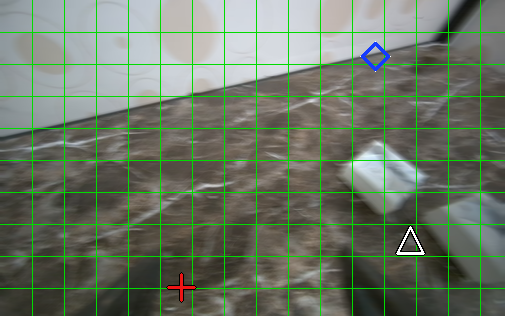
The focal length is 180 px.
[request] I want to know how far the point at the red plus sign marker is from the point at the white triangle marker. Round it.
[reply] 0.28m
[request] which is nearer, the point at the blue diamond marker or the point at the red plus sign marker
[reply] the point at the red plus sign marker
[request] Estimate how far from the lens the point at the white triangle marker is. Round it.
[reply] 0.23m
